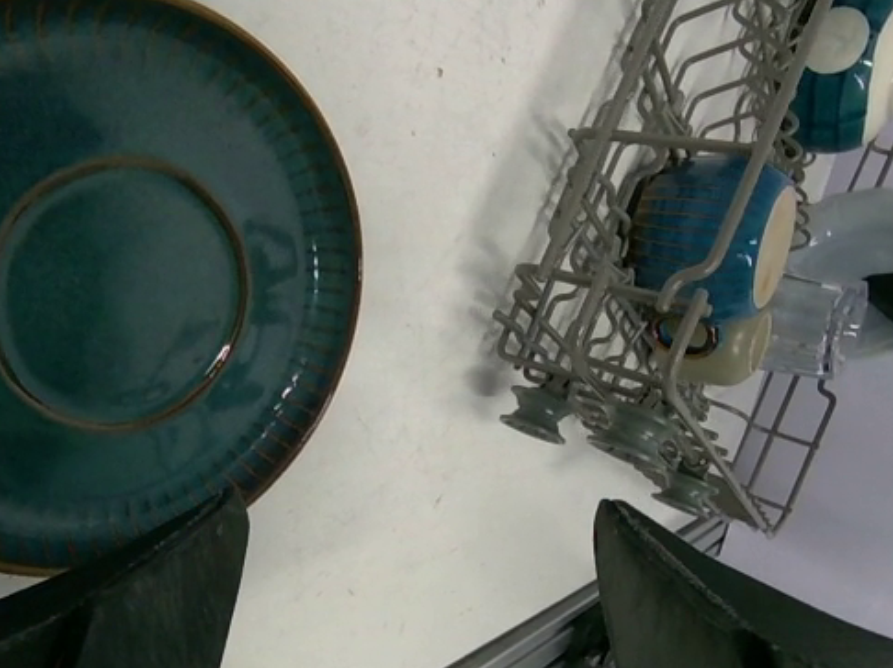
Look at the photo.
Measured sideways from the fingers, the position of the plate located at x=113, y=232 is 7.5 centimetres to the left.
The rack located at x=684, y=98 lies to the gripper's right.
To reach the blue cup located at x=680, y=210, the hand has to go right.
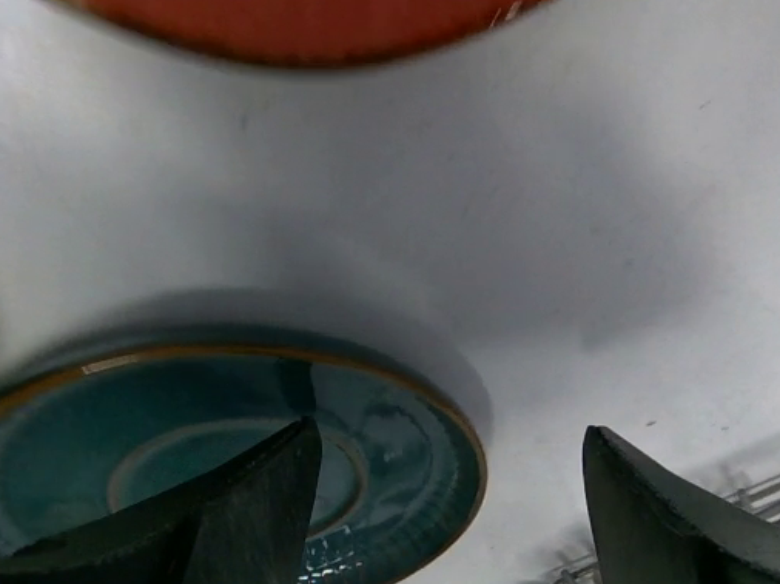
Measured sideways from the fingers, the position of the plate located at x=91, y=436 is 8.3 centimetres to the left.
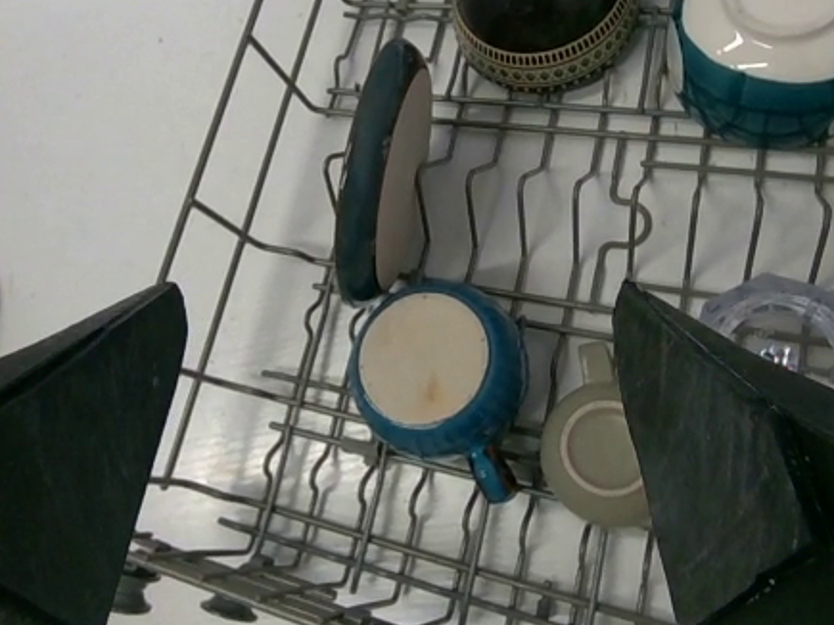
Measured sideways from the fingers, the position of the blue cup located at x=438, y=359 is 1.3 centimetres to the right.
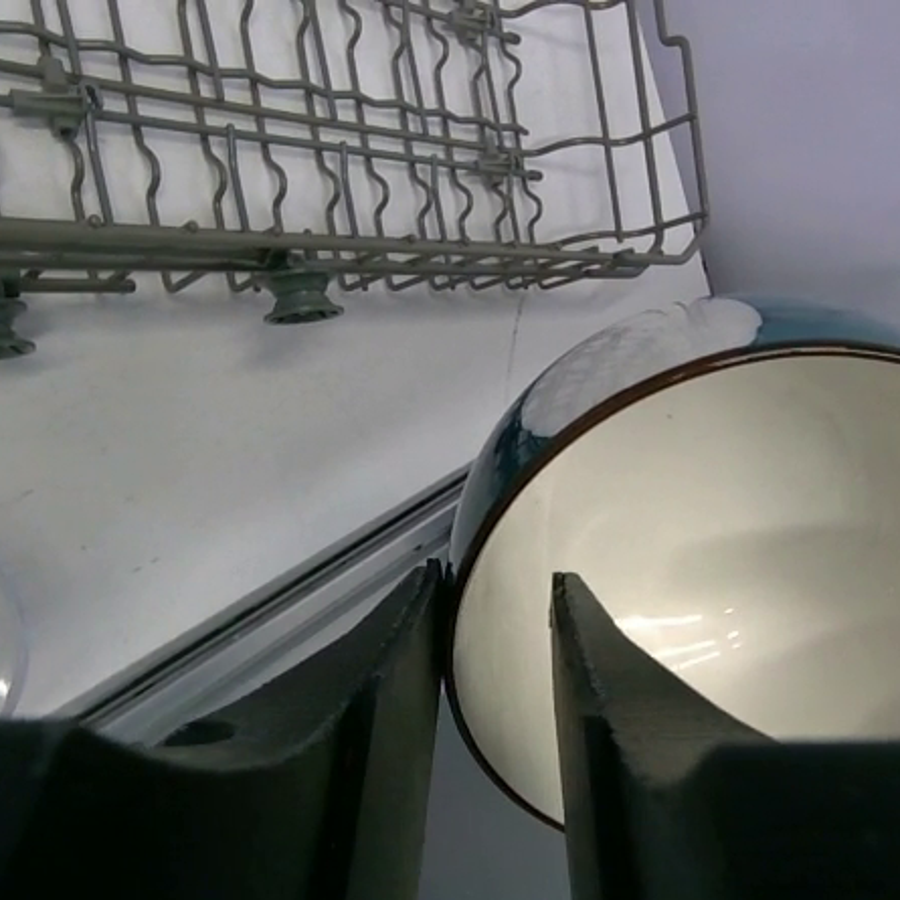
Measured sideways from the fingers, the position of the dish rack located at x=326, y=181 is 9.7 centimetres to the left.
